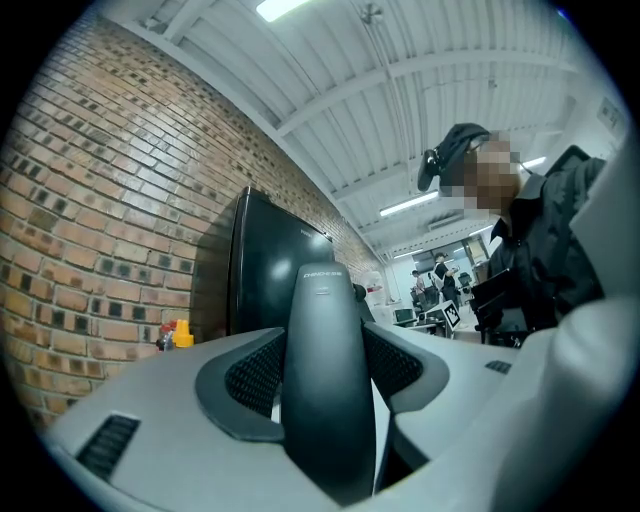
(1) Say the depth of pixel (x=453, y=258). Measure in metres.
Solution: It's about 3.648 m away.
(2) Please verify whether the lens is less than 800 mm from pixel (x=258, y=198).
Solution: yes
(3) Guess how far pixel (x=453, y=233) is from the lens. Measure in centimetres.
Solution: About 361.0 cm.
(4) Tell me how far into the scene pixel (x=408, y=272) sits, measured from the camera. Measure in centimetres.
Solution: Close to 380.0 cm.
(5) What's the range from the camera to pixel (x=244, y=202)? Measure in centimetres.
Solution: Maybe 31.4 cm.
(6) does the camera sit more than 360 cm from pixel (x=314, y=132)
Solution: no
